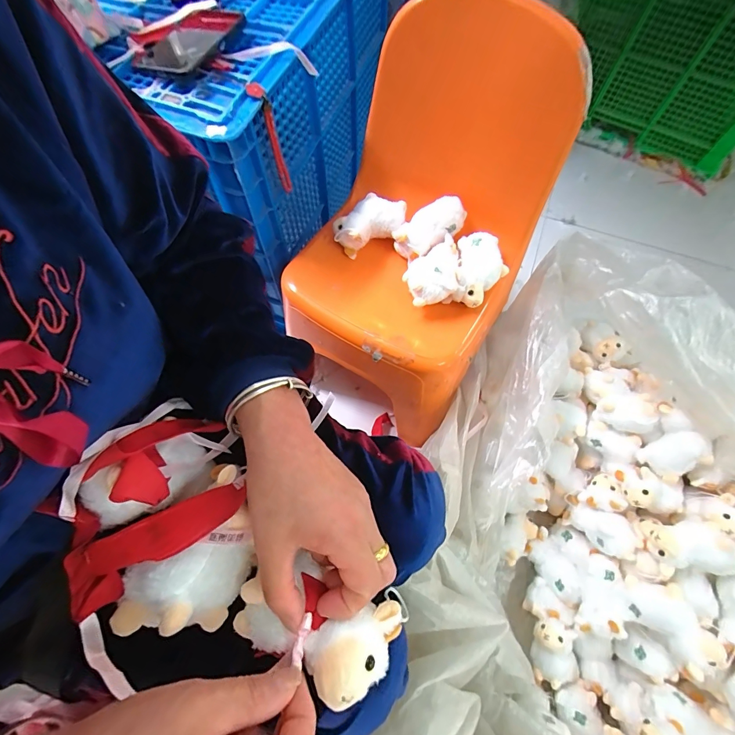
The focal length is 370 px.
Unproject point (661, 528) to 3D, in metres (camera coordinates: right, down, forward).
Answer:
(0.463, 0.253, 0.584)

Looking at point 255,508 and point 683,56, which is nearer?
point 255,508

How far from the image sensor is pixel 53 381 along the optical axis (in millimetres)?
192

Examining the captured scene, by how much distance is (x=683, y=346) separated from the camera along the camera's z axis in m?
0.556

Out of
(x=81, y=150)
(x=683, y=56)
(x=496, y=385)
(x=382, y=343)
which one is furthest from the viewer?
(x=683, y=56)

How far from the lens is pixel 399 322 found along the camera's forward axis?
0.573 metres

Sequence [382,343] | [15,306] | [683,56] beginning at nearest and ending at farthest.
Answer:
[15,306], [382,343], [683,56]

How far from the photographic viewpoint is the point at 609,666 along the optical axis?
618mm

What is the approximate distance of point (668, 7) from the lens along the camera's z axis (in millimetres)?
1016

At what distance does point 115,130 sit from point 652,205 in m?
1.530

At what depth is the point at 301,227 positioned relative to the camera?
2.364 ft

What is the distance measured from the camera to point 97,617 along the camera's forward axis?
254mm

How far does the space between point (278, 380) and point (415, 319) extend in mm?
346

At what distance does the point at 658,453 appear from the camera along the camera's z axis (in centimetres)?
61.1

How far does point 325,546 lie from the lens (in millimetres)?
233

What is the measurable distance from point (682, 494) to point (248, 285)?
722 mm

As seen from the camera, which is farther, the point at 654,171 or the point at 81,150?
the point at 654,171

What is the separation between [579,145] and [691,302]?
95.6 centimetres

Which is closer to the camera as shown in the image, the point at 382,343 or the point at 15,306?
the point at 15,306

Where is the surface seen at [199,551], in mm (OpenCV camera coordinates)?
(-116, 127, 257)

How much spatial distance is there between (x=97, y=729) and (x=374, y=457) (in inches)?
9.08

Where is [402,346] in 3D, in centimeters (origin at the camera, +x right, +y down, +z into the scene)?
(5.2, -3.0, 54.7)

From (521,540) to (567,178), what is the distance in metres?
1.213
